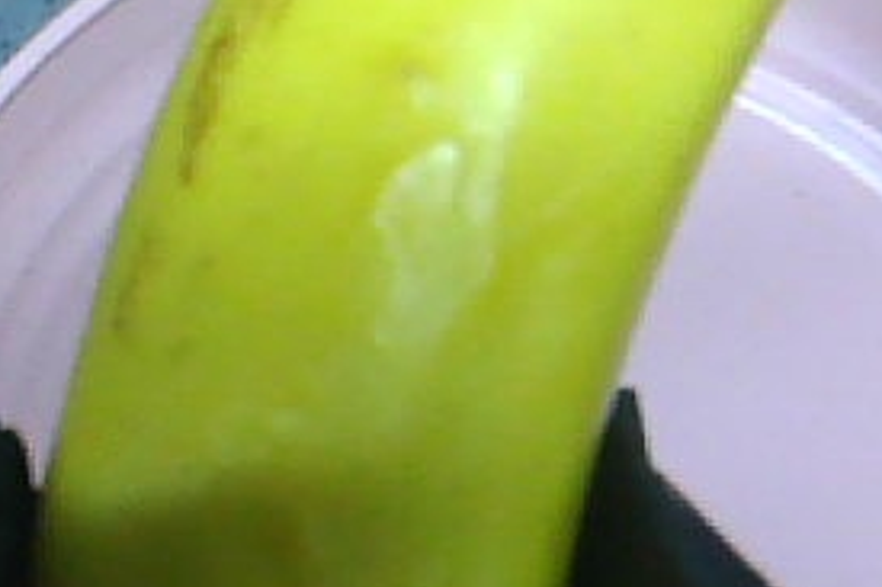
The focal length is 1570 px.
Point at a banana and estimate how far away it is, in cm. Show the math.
Location: (476, 40)
Edge pixels: (150, 147), (636, 314)
Apparent size = sqrt((636 - 150)^2 + (314 - 147)^2) = 514 px
Real size: about 3.5 cm
Depth = focal length * real size / apparent size = 1570 * 3.5 / 514 = 10.7 cm
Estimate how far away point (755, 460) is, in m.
0.227
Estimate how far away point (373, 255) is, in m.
0.097
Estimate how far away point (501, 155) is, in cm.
9.8
